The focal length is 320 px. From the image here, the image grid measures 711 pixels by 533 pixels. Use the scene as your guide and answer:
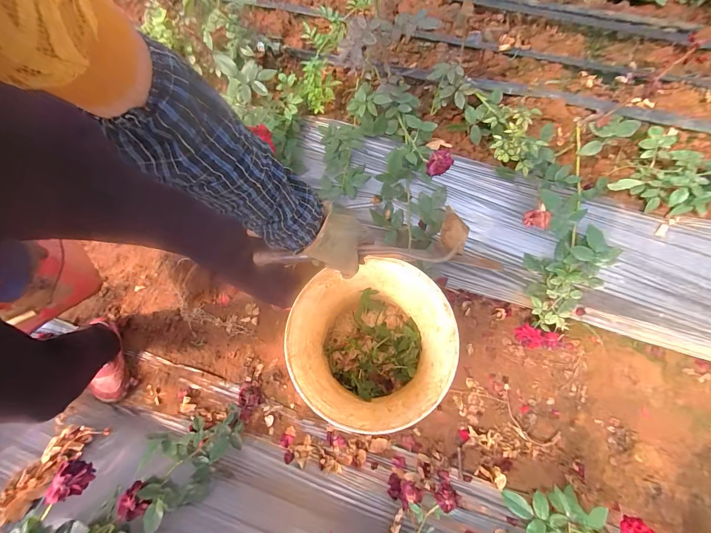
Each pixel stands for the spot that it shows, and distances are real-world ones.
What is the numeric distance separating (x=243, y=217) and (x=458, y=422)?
0.759 meters

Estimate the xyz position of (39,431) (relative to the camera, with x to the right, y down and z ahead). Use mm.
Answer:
(-737, 384, 752)

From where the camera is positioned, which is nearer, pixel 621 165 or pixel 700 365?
pixel 621 165

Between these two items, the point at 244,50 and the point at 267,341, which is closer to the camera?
the point at 244,50

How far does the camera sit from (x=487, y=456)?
807 millimetres

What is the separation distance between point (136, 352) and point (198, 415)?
264 mm

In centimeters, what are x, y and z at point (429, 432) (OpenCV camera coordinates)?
(19.2, 42.8, 83.4)

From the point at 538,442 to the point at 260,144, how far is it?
3.039ft

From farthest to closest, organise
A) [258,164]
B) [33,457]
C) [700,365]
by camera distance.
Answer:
1. [700,365]
2. [33,457]
3. [258,164]

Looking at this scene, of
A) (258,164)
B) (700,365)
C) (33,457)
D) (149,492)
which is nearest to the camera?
(258,164)

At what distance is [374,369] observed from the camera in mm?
854

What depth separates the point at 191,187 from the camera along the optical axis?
335mm

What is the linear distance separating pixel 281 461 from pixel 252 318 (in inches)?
14.72

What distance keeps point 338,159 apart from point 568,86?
63.3 cm

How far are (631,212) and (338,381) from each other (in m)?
0.806

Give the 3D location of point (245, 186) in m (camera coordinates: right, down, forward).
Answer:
(-0.120, -0.087, 0.351)

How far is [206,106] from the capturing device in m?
0.281

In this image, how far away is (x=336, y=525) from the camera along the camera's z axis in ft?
2.271

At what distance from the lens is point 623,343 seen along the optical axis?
2.869 feet

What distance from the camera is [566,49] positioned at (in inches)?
34.70

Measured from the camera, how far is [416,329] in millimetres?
852

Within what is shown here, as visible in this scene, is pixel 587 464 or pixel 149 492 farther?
pixel 587 464

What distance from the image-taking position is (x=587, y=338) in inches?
34.56
